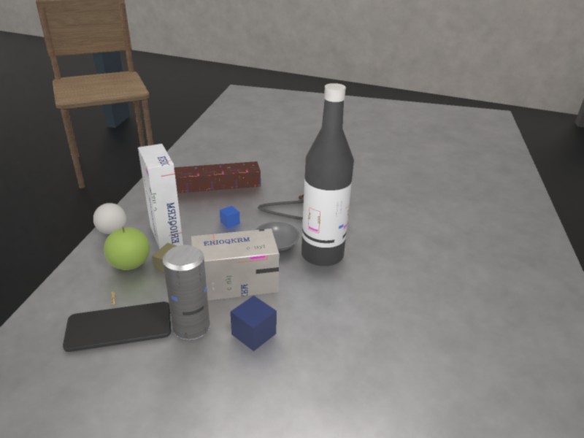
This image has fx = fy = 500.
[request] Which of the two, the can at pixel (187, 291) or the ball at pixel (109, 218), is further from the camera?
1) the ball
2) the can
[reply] 1
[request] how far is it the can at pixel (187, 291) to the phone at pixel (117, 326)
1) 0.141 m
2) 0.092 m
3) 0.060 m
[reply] 1
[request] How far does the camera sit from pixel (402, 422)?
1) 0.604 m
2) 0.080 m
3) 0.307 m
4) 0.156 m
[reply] 1
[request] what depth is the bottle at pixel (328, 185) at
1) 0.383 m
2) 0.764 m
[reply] 2
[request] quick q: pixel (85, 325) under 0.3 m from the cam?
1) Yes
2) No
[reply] 2
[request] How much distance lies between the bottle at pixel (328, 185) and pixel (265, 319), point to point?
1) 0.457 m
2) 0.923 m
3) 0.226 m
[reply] 3
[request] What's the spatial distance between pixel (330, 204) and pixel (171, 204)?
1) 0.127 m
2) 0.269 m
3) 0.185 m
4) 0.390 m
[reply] 2
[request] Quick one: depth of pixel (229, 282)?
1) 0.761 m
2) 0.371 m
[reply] 1
